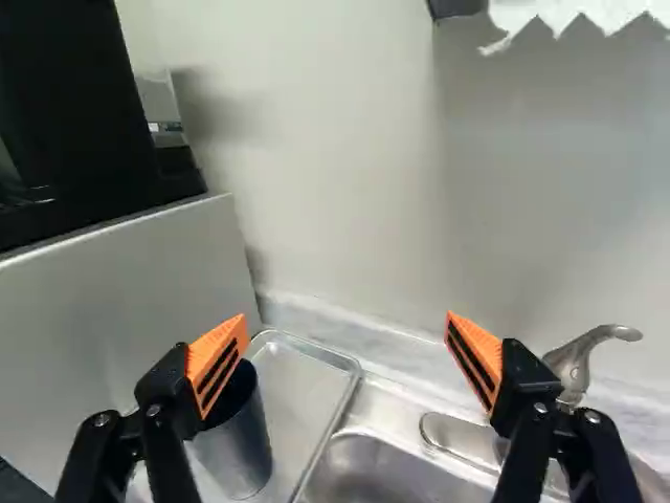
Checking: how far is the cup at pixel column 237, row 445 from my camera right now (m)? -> 0.258 meters or so.
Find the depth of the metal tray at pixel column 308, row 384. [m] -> Somewhere near 0.458 meters.
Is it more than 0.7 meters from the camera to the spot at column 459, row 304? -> no
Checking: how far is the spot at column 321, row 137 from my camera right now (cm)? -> Roughly 37.5 centimeters.
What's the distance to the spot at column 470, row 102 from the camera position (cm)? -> Somewhere near 28.6 centimeters.
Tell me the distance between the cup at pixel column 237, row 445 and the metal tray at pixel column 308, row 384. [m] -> Around 0.207 meters, point to point.
